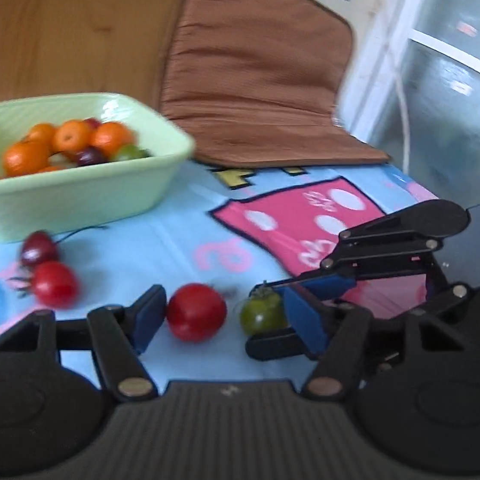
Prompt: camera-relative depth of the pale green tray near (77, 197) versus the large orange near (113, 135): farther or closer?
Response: Closer

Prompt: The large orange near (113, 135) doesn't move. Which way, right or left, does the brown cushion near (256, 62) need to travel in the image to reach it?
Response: Left

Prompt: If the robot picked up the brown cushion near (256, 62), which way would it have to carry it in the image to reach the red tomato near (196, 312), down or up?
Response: Down

